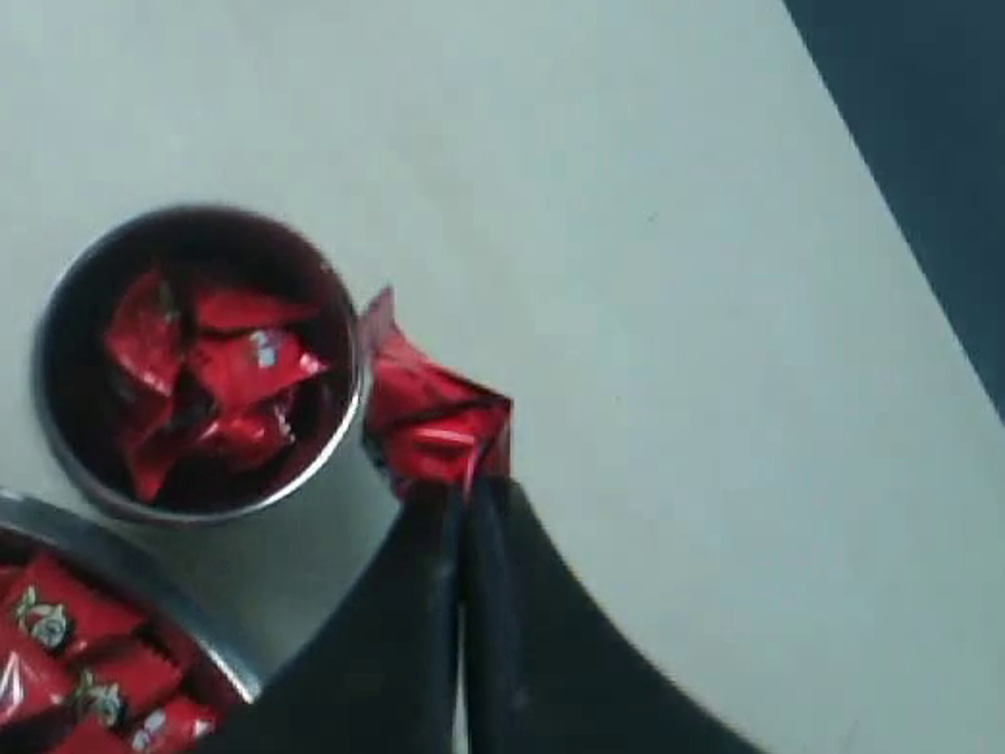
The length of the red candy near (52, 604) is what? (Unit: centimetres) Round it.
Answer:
3 centimetres.
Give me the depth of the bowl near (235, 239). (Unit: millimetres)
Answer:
213 millimetres.
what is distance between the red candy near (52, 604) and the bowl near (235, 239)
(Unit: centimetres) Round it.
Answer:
10 centimetres.
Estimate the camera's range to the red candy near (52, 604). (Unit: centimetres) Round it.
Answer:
22 centimetres.
